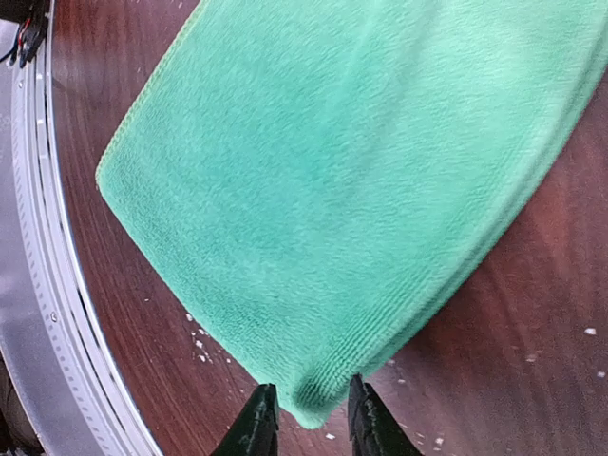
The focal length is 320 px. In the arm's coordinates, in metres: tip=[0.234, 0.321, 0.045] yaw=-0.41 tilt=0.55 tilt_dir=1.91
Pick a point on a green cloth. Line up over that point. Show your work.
Green cloth: at (319, 161)
Going straight down, the gripper lands at: (328, 380)
Offset right in the image ≈ -0.004 m
Offset up in the image ≈ 0.076 m
Image right, in the arm's axes = (cos(yaw), sin(yaw)) = (cos(-0.41), sin(-0.41)) = (0.917, -0.399)
Image up, in the arm's axes = (-sin(yaw), cos(yaw)) = (0.399, 0.917)
Move = offset right · image right + offset up · image up = -0.004 · (0.917, -0.399) + 0.076 · (0.399, 0.917) = (0.027, 0.071) m
Target = tip + move = (0.234, 0.321) + (0.027, 0.071) = (0.261, 0.392) m
Distance to move = √(0.027² + 0.071²) = 0.076 m
Already lined up (within 0.02 m)? 0.076 ≥ 0.02, so no
